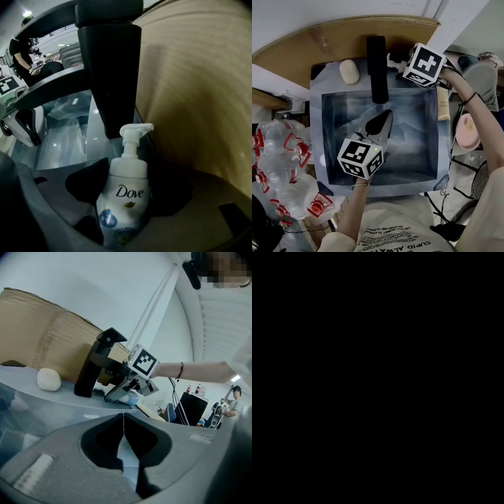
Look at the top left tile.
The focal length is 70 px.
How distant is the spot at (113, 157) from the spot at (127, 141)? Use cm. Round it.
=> Around 5 cm, point to point.
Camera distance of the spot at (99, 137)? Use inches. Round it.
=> Maybe 6 in.
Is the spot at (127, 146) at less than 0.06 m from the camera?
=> nope
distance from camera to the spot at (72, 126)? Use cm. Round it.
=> The camera is 31 cm from the spot at (72, 126).
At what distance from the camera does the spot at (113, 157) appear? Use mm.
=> It's roughly 117 mm from the lens.
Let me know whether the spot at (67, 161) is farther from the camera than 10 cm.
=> yep
